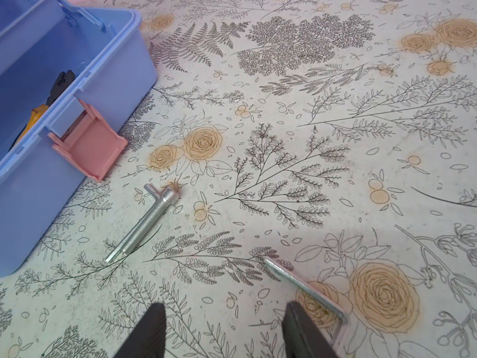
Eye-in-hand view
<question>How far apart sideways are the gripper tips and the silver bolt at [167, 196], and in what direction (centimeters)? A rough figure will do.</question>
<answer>5 cm to the left</answer>
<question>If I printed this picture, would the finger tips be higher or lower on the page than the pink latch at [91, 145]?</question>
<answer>lower</answer>
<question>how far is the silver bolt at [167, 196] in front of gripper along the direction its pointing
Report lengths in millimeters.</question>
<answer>128 mm</answer>
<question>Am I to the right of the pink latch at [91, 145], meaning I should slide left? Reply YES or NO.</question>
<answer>YES</answer>
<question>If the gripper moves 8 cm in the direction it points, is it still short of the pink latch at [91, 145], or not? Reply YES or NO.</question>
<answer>YES</answer>
